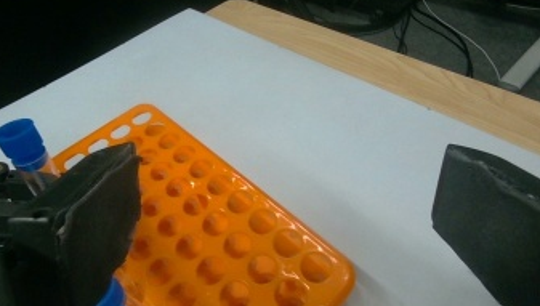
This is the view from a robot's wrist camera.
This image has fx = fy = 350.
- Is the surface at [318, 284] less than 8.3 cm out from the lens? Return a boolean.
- False
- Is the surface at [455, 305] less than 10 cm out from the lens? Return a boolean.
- False
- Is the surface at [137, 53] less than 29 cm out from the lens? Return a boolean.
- False
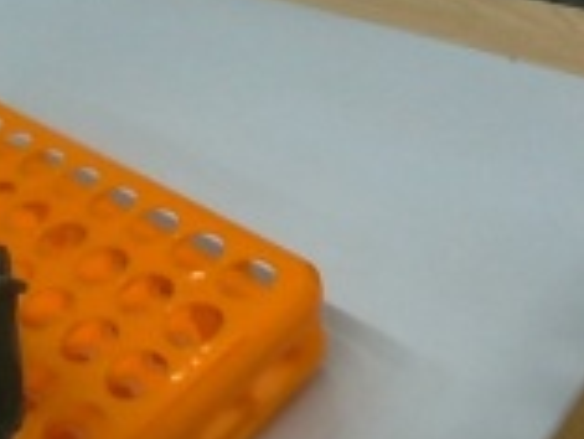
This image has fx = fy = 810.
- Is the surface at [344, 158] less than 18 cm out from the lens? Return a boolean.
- False
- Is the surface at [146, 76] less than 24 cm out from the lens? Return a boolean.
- False
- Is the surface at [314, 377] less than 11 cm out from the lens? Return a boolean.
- False
